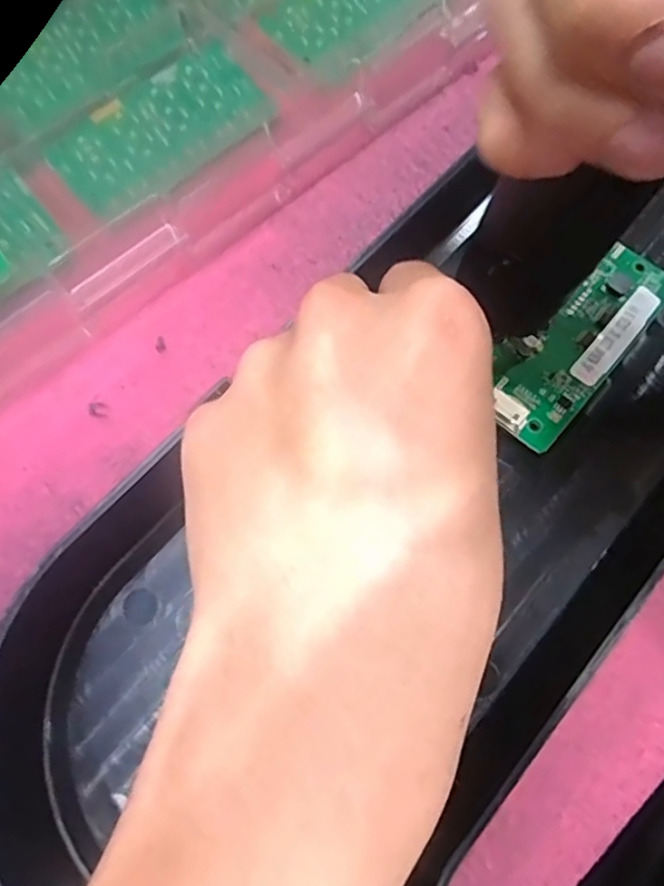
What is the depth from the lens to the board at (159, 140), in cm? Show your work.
Edges: (72, 191), (246, 73)
Real size parallel to the image plane ≈ 9.1 cm
Size in the image = √((246 − 72)² + (191 − 73)²) = 210 px
Focal length ≈ 630 px
Depth = focal length × real size ÷ size in the image = 630 × 9.1 ÷ 210 = 27.3 cm
